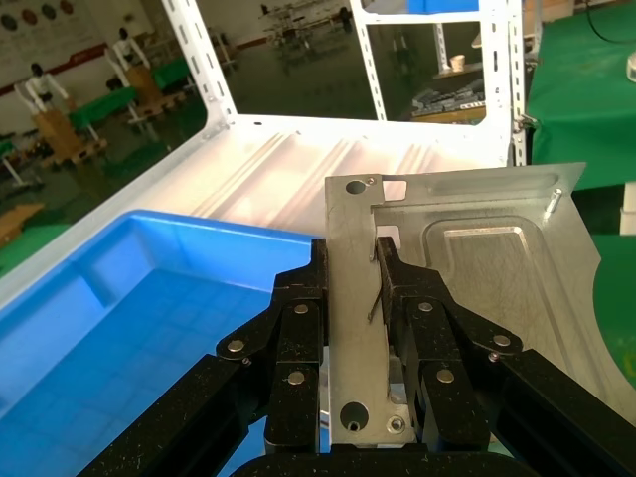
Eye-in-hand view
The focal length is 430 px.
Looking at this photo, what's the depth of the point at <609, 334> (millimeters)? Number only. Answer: 604
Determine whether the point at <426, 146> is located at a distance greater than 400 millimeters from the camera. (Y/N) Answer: Y.
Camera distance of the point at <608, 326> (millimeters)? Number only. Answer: 618
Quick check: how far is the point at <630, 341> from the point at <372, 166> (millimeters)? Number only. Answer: 437
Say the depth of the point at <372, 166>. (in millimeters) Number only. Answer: 668
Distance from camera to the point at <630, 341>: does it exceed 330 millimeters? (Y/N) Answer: Y.
